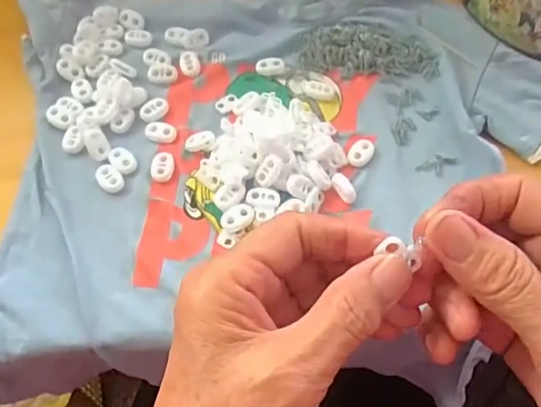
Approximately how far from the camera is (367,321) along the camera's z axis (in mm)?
189

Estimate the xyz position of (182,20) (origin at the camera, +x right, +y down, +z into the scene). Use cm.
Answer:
(-7.2, -15.0, 43.5)

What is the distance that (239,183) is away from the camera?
352 mm

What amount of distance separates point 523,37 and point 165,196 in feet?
0.98

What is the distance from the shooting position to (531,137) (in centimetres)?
37.8

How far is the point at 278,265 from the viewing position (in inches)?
8.00

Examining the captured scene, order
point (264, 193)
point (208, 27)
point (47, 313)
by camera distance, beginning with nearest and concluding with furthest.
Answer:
point (47, 313) → point (264, 193) → point (208, 27)

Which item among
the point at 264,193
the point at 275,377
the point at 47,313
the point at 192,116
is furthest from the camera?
the point at 192,116

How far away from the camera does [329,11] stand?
0.44 meters

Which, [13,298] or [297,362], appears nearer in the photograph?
[297,362]

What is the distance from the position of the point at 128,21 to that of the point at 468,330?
0.36m

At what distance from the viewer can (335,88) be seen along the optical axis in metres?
0.40

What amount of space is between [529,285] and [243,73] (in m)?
0.28

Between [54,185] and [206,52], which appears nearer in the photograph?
[54,185]

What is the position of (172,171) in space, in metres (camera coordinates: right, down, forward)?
(-0.067, -0.022, 0.366)

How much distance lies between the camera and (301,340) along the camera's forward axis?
0.597 feet

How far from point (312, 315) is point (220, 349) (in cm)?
3.5

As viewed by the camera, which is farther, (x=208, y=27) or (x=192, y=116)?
(x=208, y=27)

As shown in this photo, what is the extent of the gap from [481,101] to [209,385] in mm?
312

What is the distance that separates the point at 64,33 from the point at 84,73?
0.04 meters

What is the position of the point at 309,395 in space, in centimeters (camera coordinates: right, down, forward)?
(1.3, 6.2, 17.4)

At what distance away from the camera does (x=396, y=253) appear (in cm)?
20.6

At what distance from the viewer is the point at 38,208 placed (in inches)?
13.90
